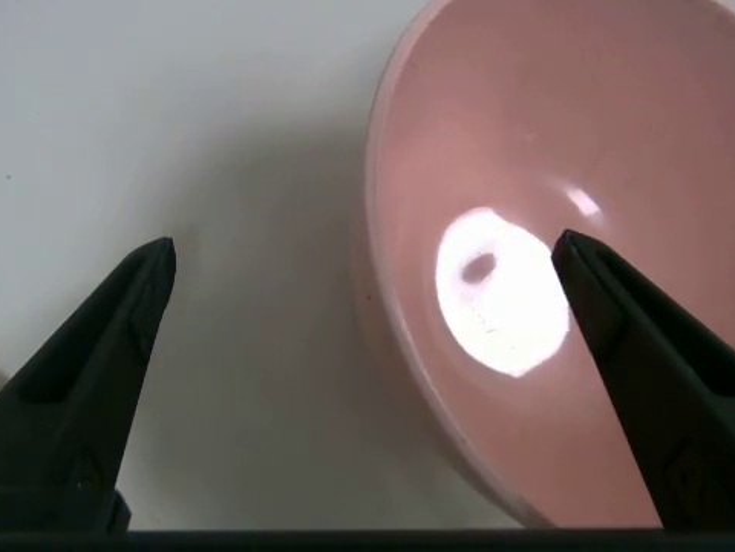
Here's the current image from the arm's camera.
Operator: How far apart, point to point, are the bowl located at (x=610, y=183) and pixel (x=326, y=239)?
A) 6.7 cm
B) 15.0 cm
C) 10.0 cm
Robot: C) 10.0 cm
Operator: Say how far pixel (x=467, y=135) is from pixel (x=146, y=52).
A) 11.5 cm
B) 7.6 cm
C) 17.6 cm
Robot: A) 11.5 cm
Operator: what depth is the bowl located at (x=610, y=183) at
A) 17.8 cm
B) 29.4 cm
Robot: A) 17.8 cm
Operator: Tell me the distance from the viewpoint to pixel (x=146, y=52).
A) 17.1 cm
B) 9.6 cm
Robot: A) 17.1 cm
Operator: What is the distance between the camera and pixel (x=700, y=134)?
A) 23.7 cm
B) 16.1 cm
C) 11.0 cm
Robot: B) 16.1 cm
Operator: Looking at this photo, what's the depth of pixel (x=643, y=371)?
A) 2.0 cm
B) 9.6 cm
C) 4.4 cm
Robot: B) 9.6 cm
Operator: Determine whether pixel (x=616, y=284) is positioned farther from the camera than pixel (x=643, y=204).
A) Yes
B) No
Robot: B) No
